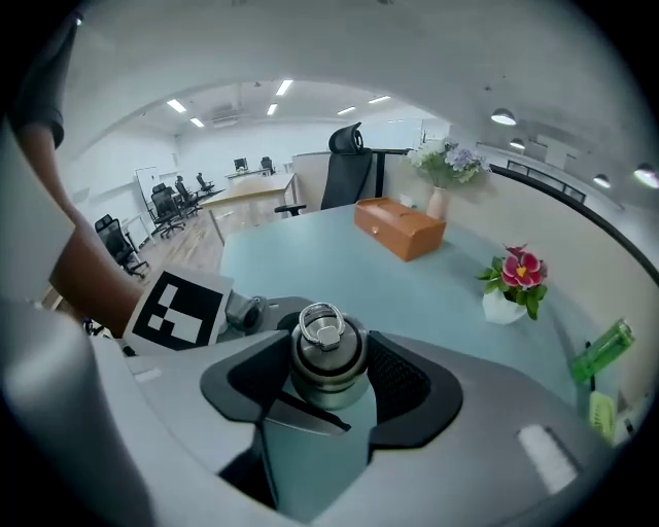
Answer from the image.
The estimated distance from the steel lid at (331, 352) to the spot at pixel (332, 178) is 109.0 cm.
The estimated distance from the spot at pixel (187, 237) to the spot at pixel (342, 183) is 344.3 cm.
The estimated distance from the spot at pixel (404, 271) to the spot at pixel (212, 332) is 35.3 cm.
